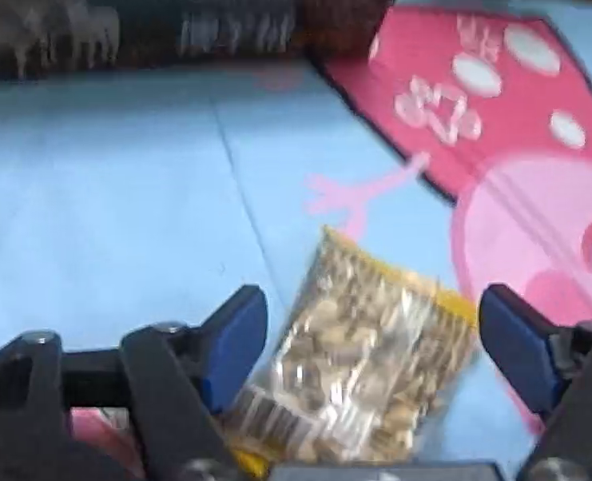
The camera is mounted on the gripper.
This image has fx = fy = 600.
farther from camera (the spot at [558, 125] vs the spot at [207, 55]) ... The spot at [558, 125].
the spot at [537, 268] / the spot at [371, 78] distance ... 112mm.
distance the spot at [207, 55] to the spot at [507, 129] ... 146mm.
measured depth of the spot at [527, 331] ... 107mm.
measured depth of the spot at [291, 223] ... 204mm.
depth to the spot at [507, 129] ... 271mm.
